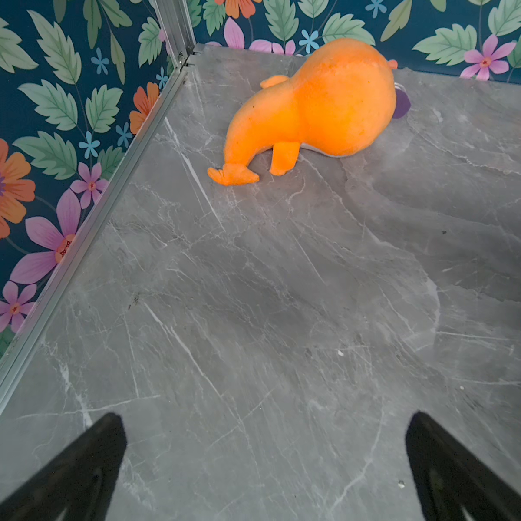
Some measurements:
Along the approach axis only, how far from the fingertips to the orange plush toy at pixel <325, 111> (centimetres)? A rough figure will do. 28
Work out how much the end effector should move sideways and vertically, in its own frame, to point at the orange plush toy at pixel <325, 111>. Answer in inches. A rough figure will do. right by 2, up by 3
